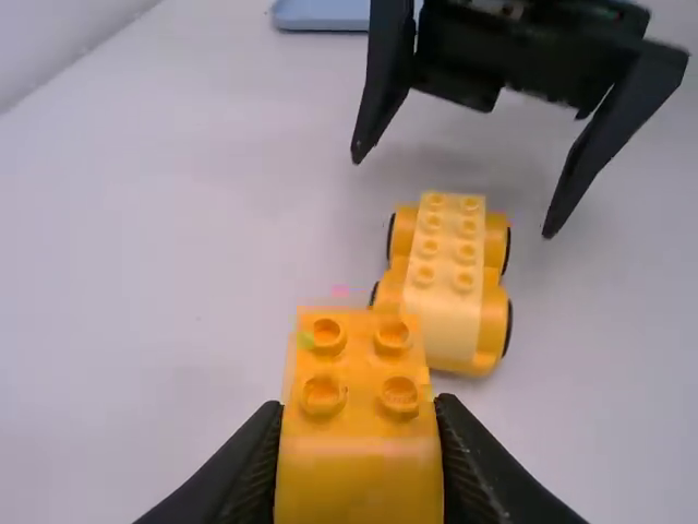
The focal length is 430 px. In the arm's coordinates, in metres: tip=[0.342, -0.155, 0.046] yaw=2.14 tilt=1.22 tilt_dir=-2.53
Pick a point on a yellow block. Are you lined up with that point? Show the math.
Yellow block: at (359, 475)
Where the gripper would land, going straight down: (360, 420)
Error right in the picture: about 0.000 m
Error up in the picture: about -0.014 m
Picture right, in the arm's axes = (cos(yaw), sin(yaw)) = (cos(2.14), sin(2.14)) = (-0.539, 0.842)
Picture up, in the arm's axes = (-sin(yaw), cos(yaw)) = (-0.842, -0.539)
Move = error right * picture right + error up * picture up = 0.000 * (-0.539, 0.842) + (-0.014) * (-0.842, -0.539) = (0.012, 0.008) m
Goal = tip + move = (0.342, -0.155) + (0.012, 0.008) = (0.354, -0.147) m
Distance to move = sqrt(0.012^2 + 0.008^2) = 0.014 m
Lined up (within 0.02 m)? 0.014 < 0.02, so yes
